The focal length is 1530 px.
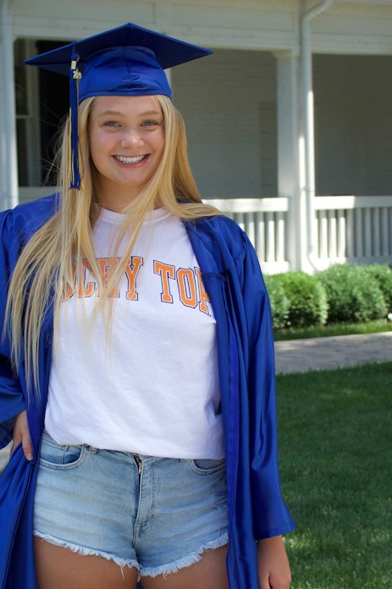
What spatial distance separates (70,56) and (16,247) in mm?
414

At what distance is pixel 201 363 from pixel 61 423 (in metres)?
0.31

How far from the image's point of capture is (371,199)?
18.6 meters

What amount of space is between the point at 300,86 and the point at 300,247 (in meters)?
1.89

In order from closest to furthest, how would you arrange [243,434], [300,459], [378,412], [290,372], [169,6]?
[243,434], [300,459], [378,412], [290,372], [169,6]

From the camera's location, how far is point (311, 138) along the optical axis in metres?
18.0

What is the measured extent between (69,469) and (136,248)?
18.4 inches

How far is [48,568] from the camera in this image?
10.0 feet

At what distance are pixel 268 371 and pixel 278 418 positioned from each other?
7361 mm

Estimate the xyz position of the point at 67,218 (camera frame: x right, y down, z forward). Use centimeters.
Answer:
(-26, -16, 316)

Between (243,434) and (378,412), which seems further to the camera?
(378,412)

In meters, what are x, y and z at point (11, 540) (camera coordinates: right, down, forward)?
(-0.37, 0.49, 3.06)

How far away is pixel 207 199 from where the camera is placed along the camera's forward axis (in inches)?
744

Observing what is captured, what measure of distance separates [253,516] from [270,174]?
1832cm

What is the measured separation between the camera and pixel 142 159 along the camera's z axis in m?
3.18

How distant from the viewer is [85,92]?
321cm

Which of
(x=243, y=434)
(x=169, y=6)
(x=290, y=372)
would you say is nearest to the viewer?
(x=243, y=434)

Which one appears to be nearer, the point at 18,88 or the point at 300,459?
the point at 300,459

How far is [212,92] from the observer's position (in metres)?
20.7

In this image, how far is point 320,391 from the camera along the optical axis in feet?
37.3

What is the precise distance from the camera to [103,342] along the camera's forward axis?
3056mm

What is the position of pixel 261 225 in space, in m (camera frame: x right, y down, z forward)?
(0.74, -0.79, 17.69)

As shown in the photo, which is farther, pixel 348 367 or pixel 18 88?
pixel 18 88
